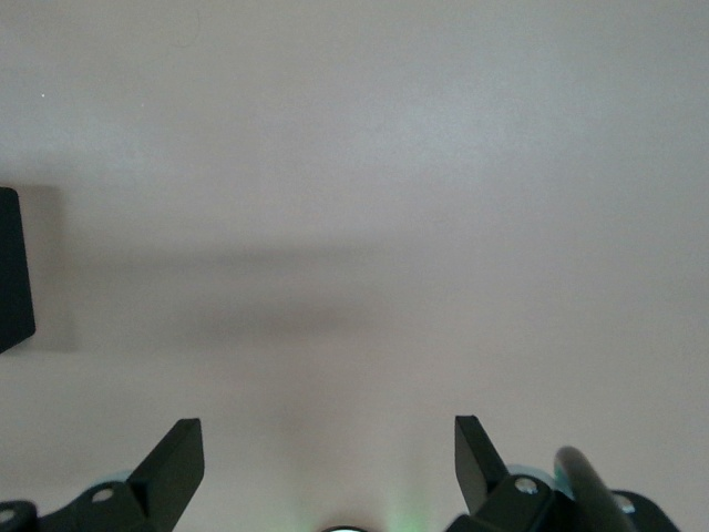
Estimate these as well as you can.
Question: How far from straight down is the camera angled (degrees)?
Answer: ~12 deg

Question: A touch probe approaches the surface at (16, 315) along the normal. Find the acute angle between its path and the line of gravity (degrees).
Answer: ~86 deg

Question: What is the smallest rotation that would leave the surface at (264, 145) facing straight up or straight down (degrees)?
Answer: ~0 deg

